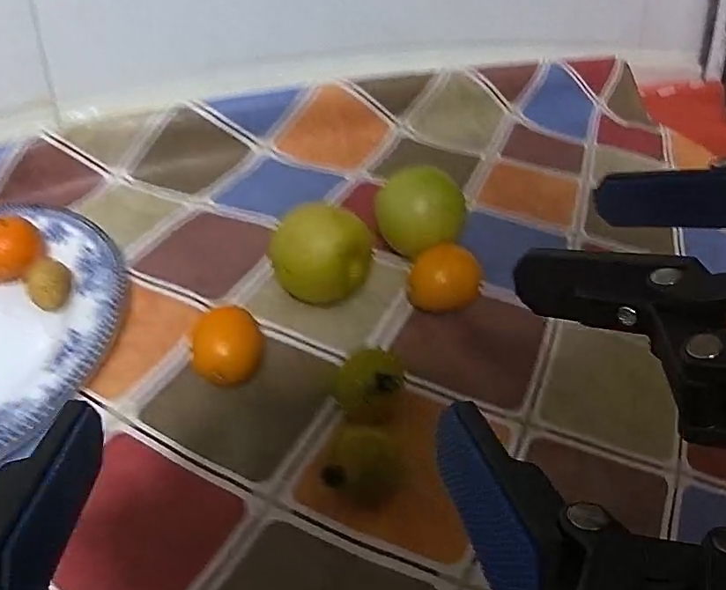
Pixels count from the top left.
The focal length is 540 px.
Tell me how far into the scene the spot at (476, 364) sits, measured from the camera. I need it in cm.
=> approx. 24.4cm
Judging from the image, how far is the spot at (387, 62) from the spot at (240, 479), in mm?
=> approx. 344mm
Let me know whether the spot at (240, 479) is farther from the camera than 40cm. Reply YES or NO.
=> NO
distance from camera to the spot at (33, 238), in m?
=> approx. 0.264m
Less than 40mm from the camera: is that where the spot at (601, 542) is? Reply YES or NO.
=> NO
